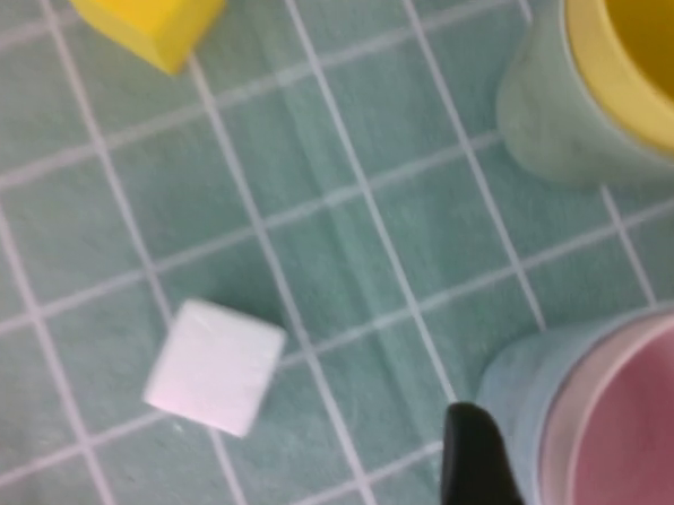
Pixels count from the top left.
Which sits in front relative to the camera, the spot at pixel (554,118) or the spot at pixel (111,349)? The spot at pixel (554,118)
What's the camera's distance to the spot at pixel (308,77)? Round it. 25 cm
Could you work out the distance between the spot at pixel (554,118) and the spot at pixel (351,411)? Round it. 12 cm
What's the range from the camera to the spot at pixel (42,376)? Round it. 24 cm
